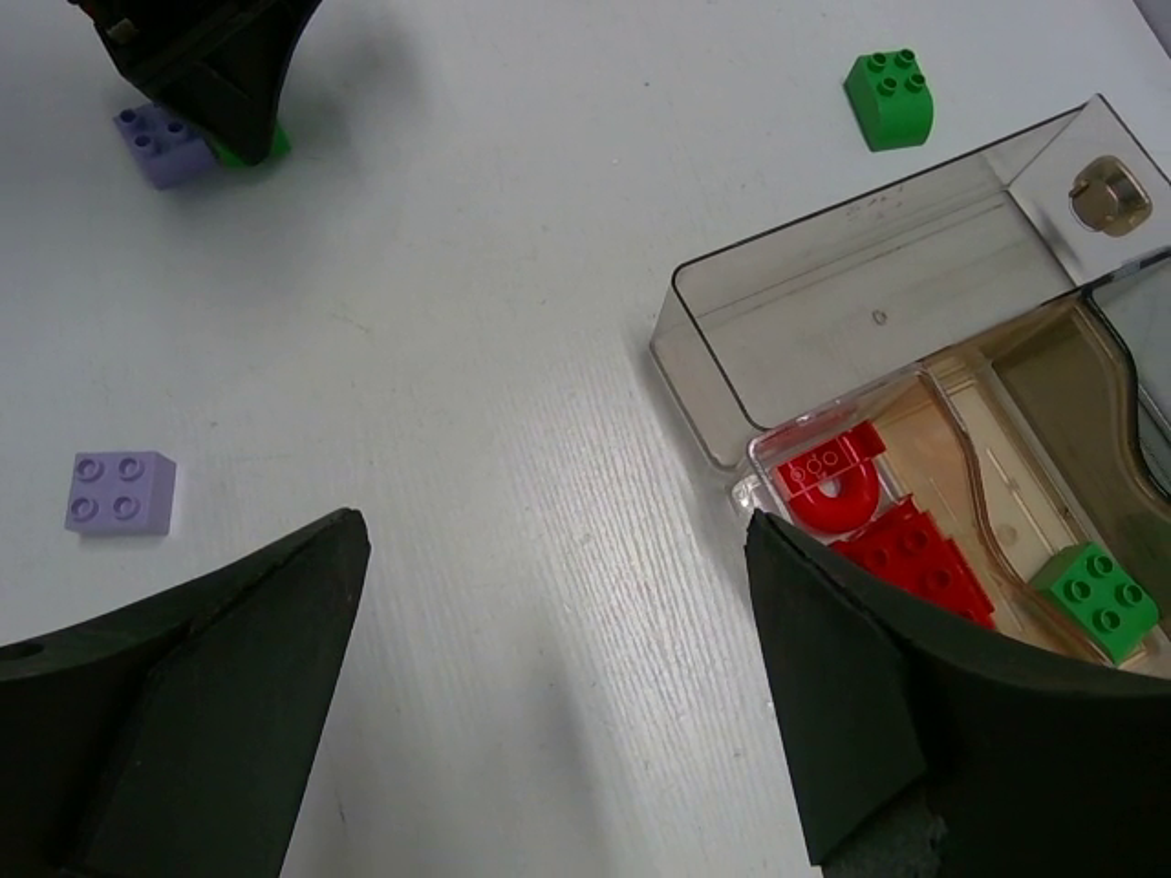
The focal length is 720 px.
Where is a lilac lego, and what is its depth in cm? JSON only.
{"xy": [123, 489], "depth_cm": 28.6}
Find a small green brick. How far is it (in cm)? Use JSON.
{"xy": [888, 92], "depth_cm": 37.1}
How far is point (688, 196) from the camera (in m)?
0.368
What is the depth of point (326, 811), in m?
0.274
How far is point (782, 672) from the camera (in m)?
0.128
